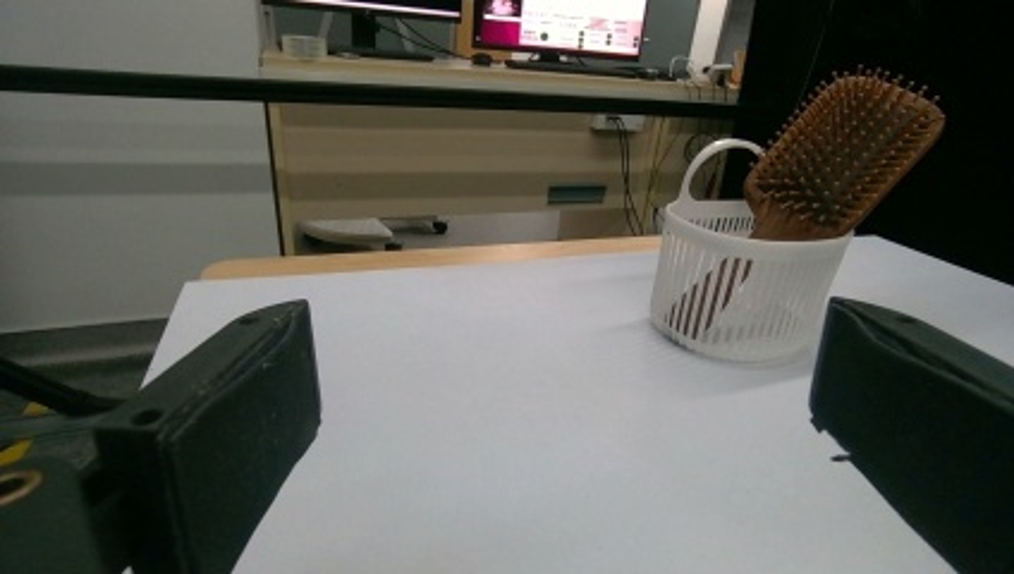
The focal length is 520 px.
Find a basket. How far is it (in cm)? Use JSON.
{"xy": [740, 288], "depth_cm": 34.3}
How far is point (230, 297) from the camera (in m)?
0.398
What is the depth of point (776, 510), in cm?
24.8
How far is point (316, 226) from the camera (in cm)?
195.8
